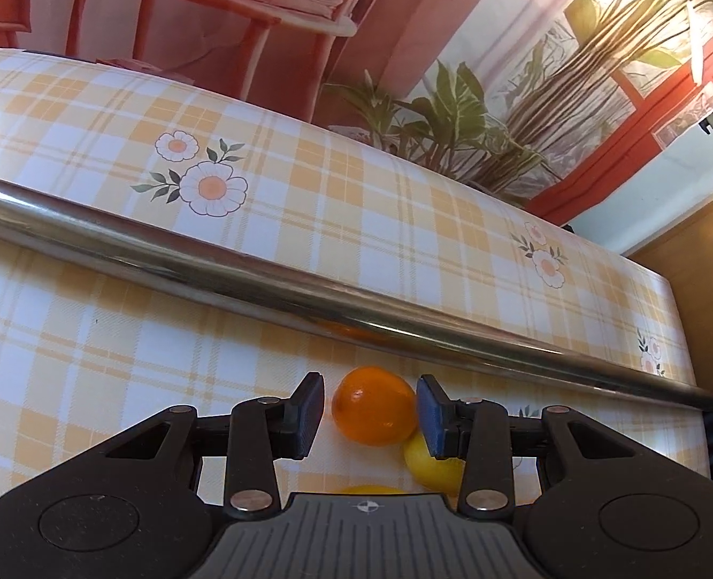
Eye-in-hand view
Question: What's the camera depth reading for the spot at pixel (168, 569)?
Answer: Its depth is about 43 millimeters.

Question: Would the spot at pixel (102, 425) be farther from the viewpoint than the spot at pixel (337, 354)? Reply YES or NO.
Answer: NO.

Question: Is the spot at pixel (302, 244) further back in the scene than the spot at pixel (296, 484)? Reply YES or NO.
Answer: YES.

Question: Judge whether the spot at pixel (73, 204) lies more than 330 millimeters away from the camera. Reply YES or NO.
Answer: NO.

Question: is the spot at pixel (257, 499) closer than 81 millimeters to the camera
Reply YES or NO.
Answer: YES.

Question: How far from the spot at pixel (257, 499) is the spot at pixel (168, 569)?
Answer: I'd say 21 millimeters.

